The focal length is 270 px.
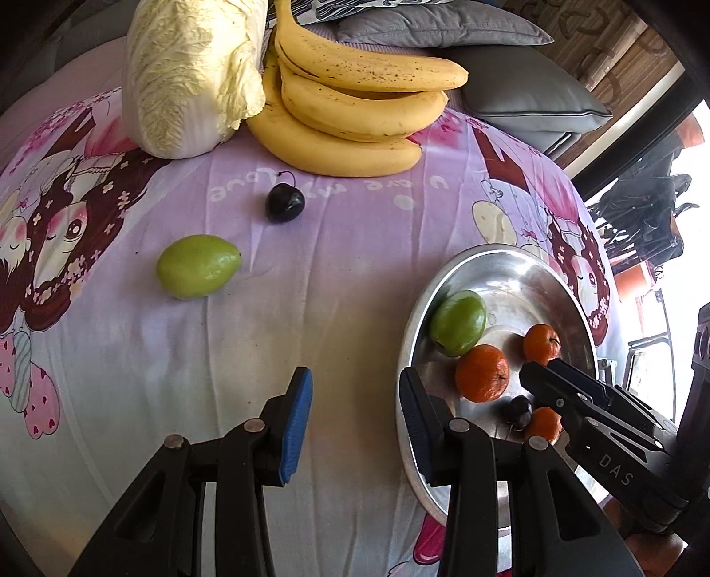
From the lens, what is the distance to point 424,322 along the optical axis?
0.172 meters

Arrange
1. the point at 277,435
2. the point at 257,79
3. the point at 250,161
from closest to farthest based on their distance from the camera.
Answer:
the point at 277,435
the point at 257,79
the point at 250,161

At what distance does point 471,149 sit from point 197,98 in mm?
311

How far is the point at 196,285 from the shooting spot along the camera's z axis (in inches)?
5.37

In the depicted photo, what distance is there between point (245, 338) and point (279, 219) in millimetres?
86

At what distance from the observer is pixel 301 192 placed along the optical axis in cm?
18.2

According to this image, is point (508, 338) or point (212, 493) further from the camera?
point (508, 338)

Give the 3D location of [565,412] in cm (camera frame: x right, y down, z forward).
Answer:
(11.8, 6.0, 10.9)

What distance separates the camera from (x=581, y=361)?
20.4 centimetres

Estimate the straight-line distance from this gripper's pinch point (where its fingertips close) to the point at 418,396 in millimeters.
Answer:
42

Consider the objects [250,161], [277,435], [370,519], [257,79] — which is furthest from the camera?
[250,161]

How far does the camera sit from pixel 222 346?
0.501ft

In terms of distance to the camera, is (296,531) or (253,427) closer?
(253,427)

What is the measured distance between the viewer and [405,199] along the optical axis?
8.69 inches

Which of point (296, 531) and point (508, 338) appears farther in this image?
point (508, 338)

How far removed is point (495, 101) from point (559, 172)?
7.24 inches

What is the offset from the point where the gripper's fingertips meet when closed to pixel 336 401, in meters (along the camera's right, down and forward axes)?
(-0.011, 0.024, 0.029)

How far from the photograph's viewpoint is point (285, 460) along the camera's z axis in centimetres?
6.9

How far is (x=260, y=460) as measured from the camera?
0.067m

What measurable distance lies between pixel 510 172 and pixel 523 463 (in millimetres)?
365

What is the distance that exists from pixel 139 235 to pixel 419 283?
0.718ft

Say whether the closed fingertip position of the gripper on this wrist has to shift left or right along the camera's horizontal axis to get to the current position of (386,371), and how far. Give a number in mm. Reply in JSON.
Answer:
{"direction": "right", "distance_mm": 21}

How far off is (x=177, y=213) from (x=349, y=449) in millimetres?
206

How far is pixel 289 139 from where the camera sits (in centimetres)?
18.1

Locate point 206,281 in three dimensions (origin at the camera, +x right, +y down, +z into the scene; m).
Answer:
(-0.084, -0.014, 0.139)

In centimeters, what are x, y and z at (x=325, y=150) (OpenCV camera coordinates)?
(-2.2, -12.5, 19.3)

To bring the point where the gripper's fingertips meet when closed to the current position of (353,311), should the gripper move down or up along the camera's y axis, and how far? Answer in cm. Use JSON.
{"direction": "up", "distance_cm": 3.0}
